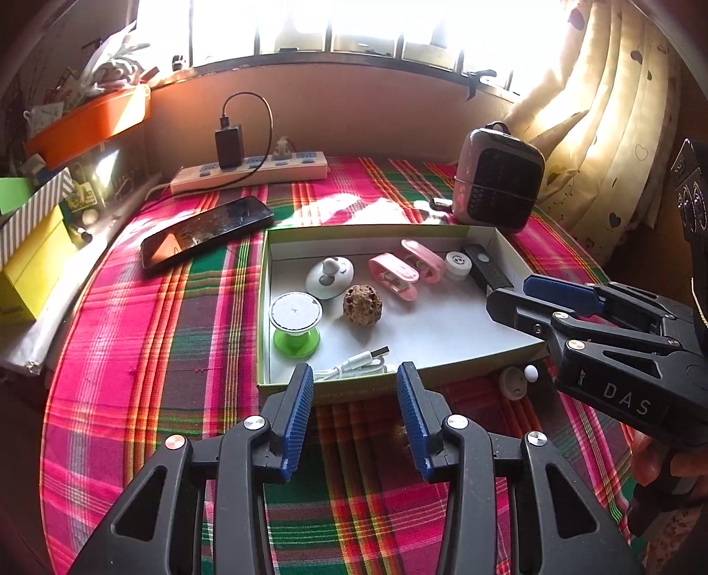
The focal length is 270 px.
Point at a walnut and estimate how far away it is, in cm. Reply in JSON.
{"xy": [362, 302], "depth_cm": 19.1}
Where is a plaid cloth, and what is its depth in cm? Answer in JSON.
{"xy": [158, 356], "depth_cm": 17.1}
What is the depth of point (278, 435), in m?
0.07
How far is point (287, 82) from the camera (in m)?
0.39
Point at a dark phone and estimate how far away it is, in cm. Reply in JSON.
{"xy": [220, 224], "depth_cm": 27.4}
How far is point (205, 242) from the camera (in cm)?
25.2
